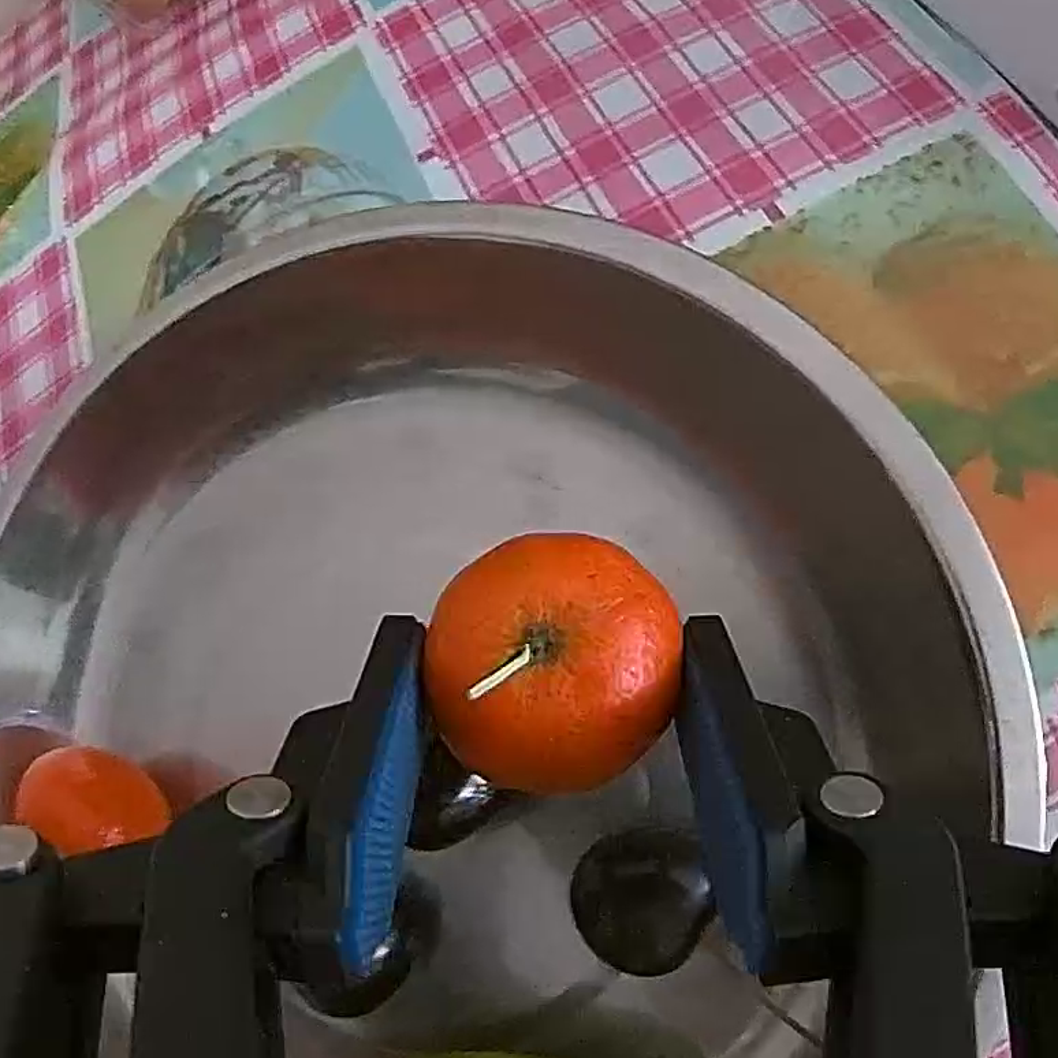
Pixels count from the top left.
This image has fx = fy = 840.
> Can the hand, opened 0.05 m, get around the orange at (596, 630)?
Yes
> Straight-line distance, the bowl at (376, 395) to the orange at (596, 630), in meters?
0.095 m
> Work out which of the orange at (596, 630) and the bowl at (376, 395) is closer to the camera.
The orange
